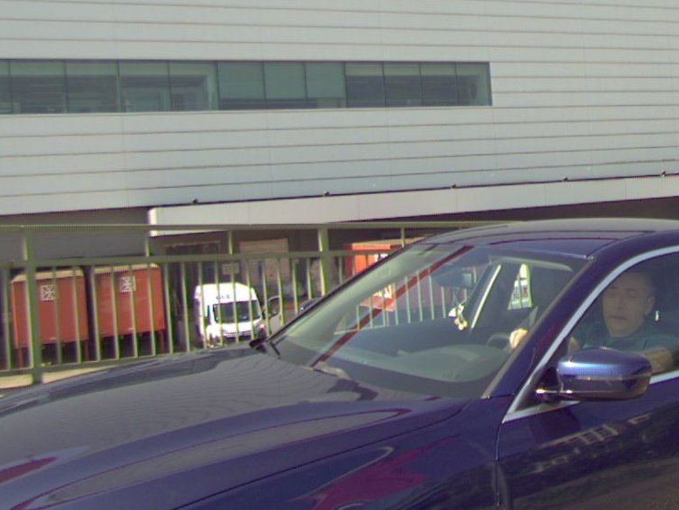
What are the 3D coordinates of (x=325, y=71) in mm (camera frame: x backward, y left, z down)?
(-47844, 609, -9216)

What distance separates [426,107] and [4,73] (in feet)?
65.5

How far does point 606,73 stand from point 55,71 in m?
29.5

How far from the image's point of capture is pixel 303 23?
156 ft

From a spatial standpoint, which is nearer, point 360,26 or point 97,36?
point 97,36

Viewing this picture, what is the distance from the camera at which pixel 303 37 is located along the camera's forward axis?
4749 centimetres

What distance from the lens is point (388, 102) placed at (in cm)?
4862

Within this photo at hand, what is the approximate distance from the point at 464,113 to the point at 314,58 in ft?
28.5

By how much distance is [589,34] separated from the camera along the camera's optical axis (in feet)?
170

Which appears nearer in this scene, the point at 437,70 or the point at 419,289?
the point at 419,289

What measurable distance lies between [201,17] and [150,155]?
6996 millimetres

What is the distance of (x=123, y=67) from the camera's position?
151ft

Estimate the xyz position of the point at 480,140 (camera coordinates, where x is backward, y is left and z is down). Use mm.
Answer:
(-50007, -7919, -6207)

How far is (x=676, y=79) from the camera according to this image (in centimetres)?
5327

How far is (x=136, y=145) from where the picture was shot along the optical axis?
45586 mm

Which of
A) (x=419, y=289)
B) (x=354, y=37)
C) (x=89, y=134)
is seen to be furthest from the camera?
(x=354, y=37)

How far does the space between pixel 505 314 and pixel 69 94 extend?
142 ft

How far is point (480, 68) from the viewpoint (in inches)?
2006

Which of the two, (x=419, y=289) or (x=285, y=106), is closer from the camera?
(x=419, y=289)

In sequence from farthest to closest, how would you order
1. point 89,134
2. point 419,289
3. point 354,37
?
point 354,37 → point 89,134 → point 419,289

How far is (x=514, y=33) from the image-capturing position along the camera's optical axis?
165 ft

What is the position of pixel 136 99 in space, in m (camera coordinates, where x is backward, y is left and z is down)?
(-45.64, 9.31, -7.17)

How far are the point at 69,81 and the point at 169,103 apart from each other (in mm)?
4357
